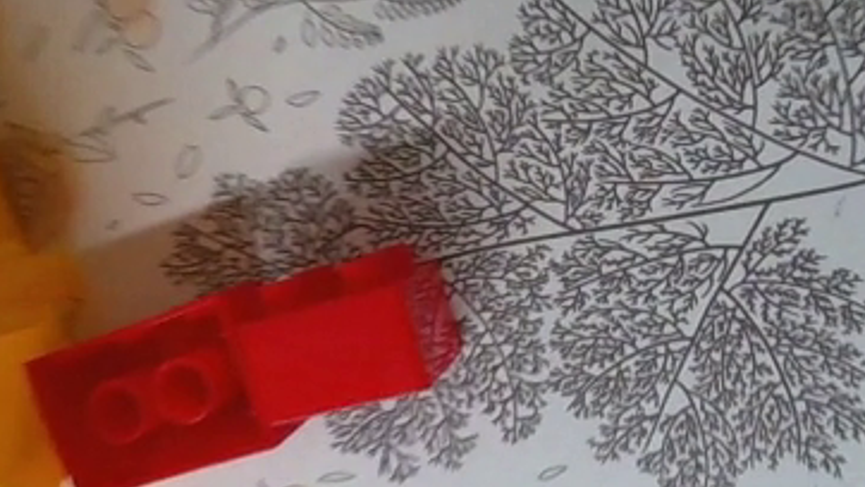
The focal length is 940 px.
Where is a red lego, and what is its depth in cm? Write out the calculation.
Position in the image: (204, 385)
Edges: (223, 292), (274, 444)
Size in pixels = √((274 − 223)² + (444 − 292)²) = 160 px
Real size ≈ 3.1 cm
Depth = focal length × real size ÷ size in pixels = 940 × 3.1 ÷ 160 = 18.2 cm
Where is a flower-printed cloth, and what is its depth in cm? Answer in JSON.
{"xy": [691, 15], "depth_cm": 16.8}
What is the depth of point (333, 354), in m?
0.164
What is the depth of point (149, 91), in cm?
20.0
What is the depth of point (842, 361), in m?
0.169
